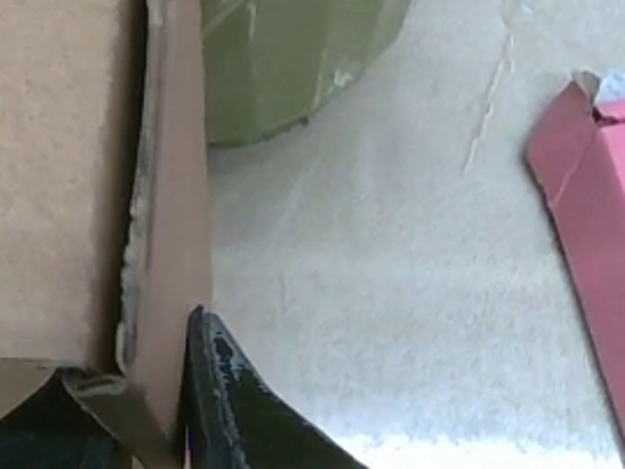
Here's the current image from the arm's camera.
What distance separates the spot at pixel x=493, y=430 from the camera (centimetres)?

24.3 cm

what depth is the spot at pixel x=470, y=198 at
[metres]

0.260 m

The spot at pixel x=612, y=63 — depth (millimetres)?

274 mm

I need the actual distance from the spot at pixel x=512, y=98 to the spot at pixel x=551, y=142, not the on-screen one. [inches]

0.9 in

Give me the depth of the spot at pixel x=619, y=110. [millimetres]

242 mm

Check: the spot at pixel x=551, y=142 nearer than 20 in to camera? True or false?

true

